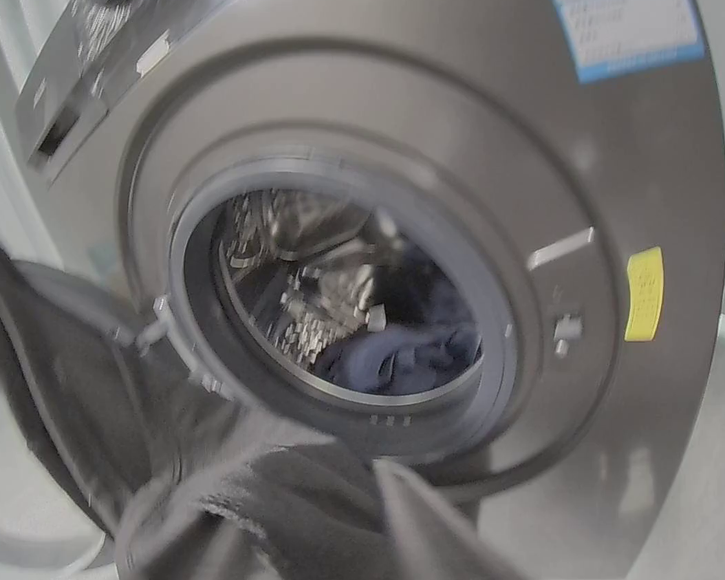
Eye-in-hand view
How much distance separates the camera from the point at <587, 453>? I need it in millimeters. Roughly is fine. Tell me briefly. -> 254 millimeters or so.
Depth estimate for the point at <287, 238>, please. I need it in millimeters. Roughly is fine. Tell me briefly. -> Maybe 635 millimeters.
The point at <603, 373> closer than 90 millimeters to the lens? -> no
The point at <505, 490> is how far from the camera? I need it in millimeters. Roughly is fine. Tell me briefly. -> Maybe 312 millimeters.
Check which of the point at <534, 245> and the point at <36, 151> is farther from the camera. Tell me briefly. -> I think the point at <36, 151>.
